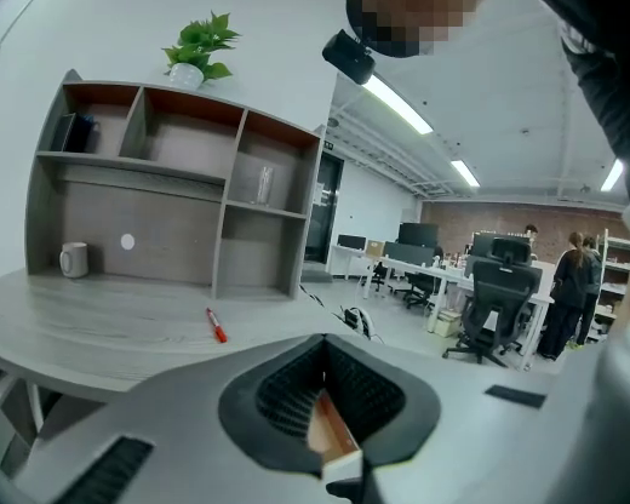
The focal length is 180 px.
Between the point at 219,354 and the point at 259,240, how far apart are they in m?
0.419

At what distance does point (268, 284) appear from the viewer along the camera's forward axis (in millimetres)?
670

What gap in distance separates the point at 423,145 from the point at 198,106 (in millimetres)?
3665

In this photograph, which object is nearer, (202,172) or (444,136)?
(202,172)

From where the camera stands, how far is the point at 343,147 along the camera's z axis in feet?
11.321

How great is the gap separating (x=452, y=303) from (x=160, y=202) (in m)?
2.826

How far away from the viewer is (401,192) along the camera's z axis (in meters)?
4.754

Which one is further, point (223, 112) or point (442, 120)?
point (442, 120)

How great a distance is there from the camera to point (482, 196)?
3529mm

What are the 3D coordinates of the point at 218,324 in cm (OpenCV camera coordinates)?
(-20.4, 15.3, 35.0)

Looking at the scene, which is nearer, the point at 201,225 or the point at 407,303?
the point at 201,225

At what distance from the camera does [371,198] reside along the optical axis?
4.374 m

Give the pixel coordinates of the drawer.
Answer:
(327, 428)

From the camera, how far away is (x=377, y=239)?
15.313 feet

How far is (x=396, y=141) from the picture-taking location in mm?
2850

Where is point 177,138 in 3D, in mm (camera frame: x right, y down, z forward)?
(-439, -351, 441)

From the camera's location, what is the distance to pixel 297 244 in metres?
0.607

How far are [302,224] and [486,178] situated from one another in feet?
16.237
